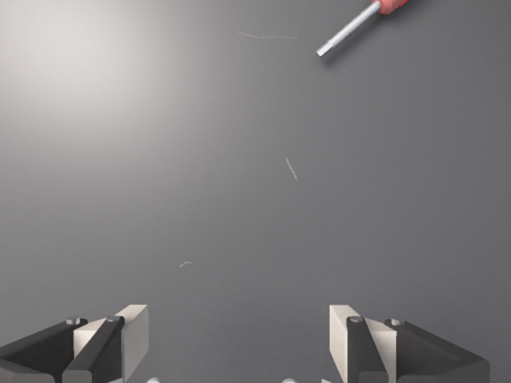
Relative to my fingers, the screwdriver is on my right.
To reach the spot at x=473, y=181, the hand has to go right.
Laterally, the spot at x=325, y=35 lies away from the gripper tips by 5.2 cm to the right.
Before approaching the spot at x=436, y=138, the arm must first move 12.6 cm to the right and 9.3 cm up.
